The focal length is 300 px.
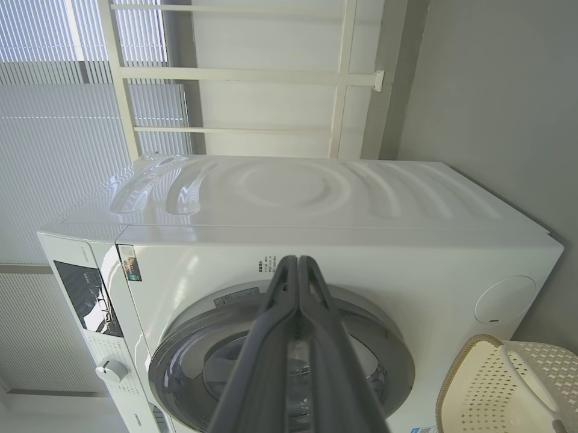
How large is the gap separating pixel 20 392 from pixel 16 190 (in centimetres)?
164.8

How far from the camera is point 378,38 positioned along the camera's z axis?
3.322ft

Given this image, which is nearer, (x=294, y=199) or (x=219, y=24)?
(x=294, y=199)

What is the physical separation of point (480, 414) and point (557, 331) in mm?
221

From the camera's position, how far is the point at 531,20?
18.63 inches

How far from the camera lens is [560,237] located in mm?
436

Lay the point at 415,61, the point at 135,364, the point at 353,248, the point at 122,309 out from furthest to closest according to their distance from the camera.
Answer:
the point at 415,61 → the point at 135,364 → the point at 122,309 → the point at 353,248

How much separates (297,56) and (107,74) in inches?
28.19

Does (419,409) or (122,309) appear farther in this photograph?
(419,409)

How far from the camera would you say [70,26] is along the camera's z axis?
1.008 meters

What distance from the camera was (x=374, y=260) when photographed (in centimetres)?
41.4

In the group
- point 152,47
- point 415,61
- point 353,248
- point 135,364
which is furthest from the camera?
point 152,47

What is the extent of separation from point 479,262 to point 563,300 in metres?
0.158

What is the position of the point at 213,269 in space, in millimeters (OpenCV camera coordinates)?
(-109, 77, 425)

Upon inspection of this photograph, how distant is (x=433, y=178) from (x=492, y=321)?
0.959 ft

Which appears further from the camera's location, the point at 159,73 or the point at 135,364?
the point at 159,73

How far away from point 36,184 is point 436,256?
160.0 cm

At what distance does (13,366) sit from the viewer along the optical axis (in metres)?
1.839

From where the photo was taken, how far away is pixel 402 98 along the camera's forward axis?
91.4cm

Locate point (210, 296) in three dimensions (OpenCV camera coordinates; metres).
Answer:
(-0.118, 0.122, 0.445)

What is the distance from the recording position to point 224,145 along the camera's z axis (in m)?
1.137

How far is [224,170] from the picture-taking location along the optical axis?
0.630 m

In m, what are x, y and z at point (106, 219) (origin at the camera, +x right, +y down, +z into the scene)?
(-0.286, 0.005, 0.458)
